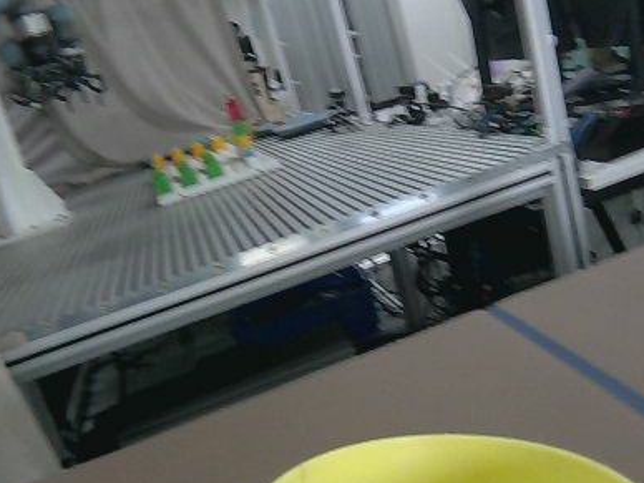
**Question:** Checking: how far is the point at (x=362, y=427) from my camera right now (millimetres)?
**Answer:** Around 492 millimeters.

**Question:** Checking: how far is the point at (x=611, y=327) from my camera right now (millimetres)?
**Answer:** Around 510 millimeters.

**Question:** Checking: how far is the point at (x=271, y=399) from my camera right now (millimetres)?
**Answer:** Around 589 millimeters.

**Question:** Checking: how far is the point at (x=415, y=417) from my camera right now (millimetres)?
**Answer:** Around 480 millimeters.

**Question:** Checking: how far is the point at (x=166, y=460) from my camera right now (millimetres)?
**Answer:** Around 542 millimeters.

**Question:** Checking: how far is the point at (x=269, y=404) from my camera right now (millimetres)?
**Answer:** Around 577 millimeters.

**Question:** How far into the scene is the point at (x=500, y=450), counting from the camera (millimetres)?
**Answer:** Around 154 millimeters.

